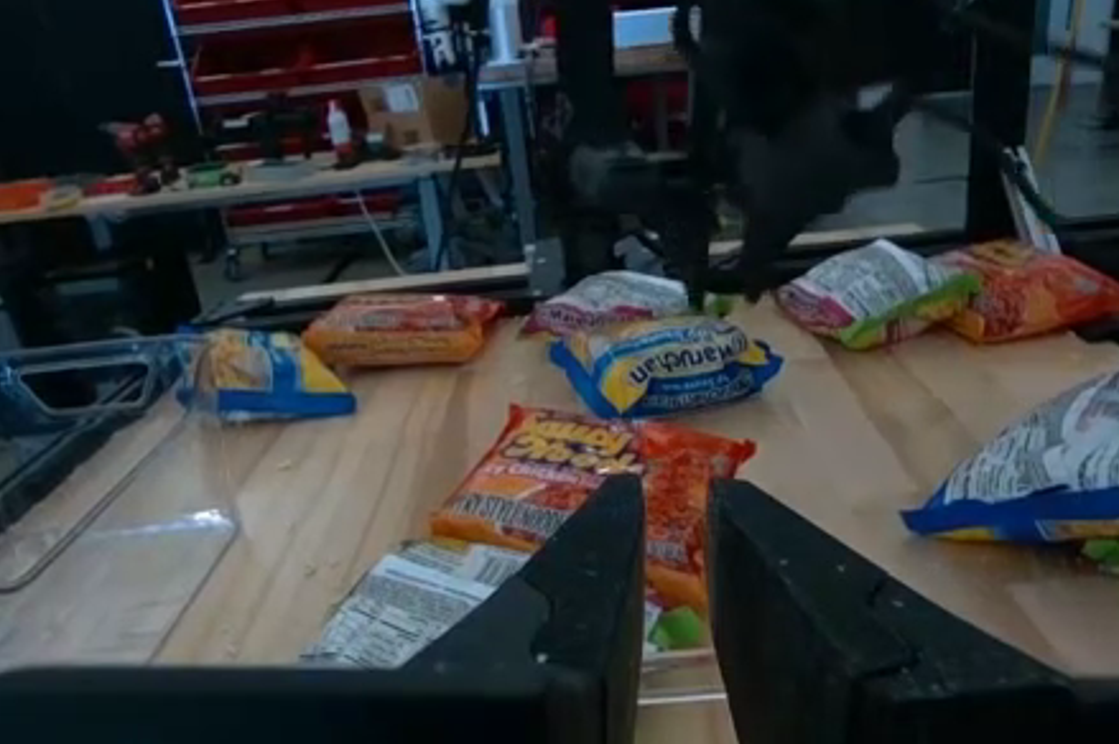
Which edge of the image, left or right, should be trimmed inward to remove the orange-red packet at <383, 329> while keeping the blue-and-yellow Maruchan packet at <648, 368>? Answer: Left.
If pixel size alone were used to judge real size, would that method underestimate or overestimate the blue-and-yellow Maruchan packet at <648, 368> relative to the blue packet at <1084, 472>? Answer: Underestimate.
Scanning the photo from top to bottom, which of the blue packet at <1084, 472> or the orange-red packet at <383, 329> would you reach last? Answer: The blue packet.
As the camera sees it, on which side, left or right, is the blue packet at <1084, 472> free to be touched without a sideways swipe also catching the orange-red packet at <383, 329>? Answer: Right.
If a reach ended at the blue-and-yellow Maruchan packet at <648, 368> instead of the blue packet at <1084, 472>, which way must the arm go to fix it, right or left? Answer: Right.
